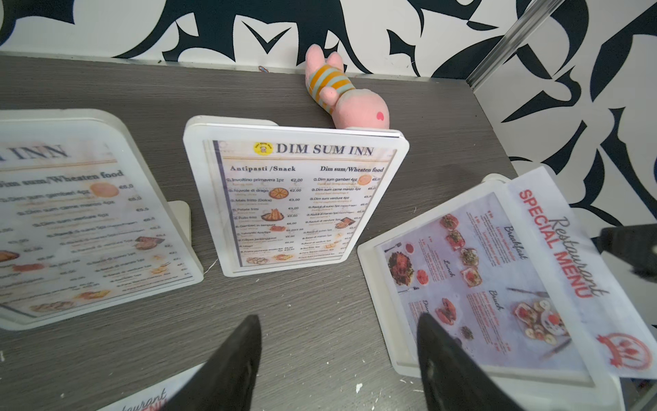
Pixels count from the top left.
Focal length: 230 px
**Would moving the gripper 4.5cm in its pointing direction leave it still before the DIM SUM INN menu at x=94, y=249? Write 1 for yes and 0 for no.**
1

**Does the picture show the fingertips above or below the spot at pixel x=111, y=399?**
above

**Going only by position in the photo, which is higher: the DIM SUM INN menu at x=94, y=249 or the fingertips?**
the DIM SUM INN menu at x=94, y=249

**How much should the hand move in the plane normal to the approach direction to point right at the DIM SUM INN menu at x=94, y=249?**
19.9cm left and 3.3cm down

